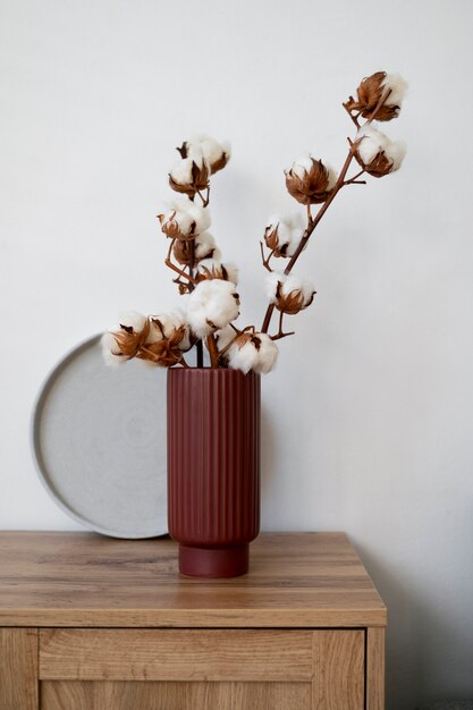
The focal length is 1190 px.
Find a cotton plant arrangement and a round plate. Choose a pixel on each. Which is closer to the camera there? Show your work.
Cotton plant arrangement: pixel (275, 246), depth ≈ 135.2 cm
Round plate: pixel (104, 442), depth ≈ 149.5 cm
Compare the depths: 135.2 < 149.5
Answer: cotton plant arrangement
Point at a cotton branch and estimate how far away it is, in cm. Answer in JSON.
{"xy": [324, 204], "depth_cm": 134.0}
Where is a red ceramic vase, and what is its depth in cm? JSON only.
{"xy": [213, 467], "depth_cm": 127.9}
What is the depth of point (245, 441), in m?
1.293
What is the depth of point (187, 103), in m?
1.525
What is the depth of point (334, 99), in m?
1.521
